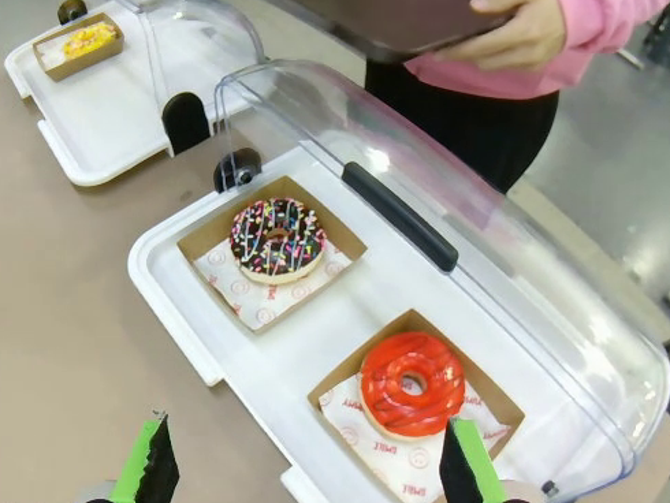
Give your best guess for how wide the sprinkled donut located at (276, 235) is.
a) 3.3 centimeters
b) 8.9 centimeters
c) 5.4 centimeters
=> b
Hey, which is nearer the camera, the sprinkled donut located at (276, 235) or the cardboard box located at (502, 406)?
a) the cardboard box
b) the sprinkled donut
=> a
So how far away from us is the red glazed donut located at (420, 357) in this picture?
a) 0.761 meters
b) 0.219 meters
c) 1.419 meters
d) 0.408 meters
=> d
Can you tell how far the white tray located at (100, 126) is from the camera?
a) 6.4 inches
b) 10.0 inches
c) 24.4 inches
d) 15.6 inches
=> c
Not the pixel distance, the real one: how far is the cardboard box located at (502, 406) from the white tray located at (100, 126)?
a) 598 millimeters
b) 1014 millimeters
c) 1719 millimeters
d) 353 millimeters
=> a
